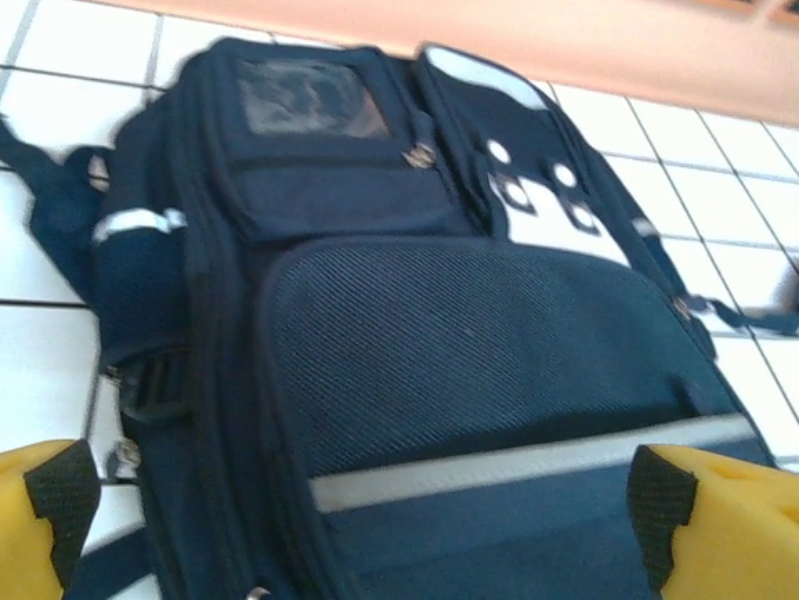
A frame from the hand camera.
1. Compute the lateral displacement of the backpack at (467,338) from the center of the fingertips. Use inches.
1.7 right
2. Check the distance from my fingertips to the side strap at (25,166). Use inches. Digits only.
13.6
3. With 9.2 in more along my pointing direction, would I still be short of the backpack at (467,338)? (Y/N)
N
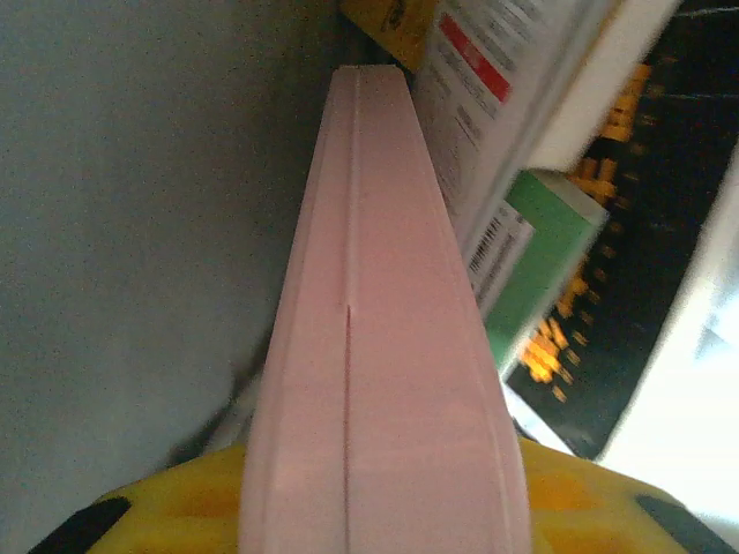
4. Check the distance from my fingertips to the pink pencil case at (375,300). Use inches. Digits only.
1.5
